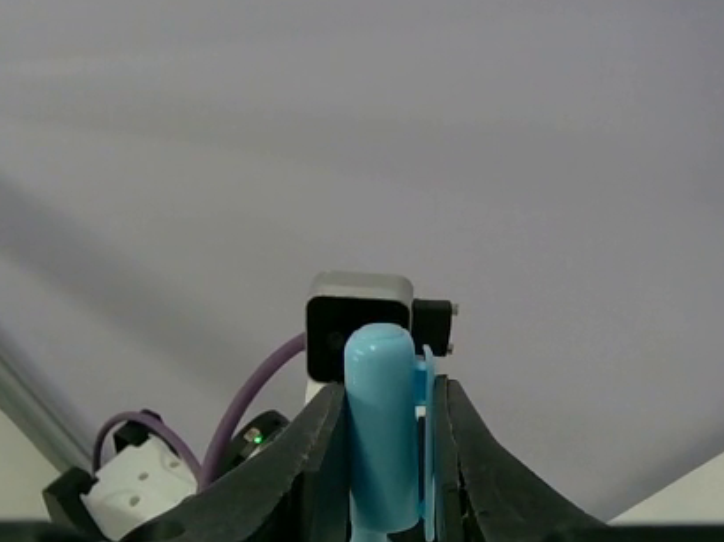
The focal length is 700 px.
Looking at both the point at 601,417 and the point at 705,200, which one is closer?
the point at 705,200

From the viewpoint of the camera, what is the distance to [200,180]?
70.5 centimetres

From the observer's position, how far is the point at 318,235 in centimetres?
70.4

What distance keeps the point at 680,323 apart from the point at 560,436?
6.70 inches

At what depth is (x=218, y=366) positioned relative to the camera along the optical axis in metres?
0.753

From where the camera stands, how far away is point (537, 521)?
7.2cm

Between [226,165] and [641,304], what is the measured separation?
0.431 meters

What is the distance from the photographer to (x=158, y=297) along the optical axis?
0.743m

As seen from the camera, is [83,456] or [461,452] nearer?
[461,452]

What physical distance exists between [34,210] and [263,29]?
0.301 meters

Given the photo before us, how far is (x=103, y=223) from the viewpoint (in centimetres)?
73.0

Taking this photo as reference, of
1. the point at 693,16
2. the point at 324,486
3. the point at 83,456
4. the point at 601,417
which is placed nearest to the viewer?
the point at 324,486

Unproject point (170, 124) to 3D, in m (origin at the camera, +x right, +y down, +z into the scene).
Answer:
(-0.183, -0.140, 0.695)

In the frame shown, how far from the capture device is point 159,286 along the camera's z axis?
73.9 centimetres

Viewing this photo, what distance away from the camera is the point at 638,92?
0.632 meters

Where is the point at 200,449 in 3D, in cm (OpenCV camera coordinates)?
(-17.6, 19.6, 77.3)

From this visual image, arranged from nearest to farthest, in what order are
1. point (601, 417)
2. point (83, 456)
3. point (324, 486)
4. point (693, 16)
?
point (324, 486), point (693, 16), point (601, 417), point (83, 456)

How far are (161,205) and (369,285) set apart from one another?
1.587 ft

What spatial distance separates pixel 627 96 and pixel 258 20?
34.7cm

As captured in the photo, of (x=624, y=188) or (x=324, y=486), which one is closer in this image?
(x=324, y=486)

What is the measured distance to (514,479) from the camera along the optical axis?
0.088m

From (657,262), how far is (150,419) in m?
0.481

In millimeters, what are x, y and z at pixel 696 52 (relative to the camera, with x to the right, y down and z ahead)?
(303, -199, 617)
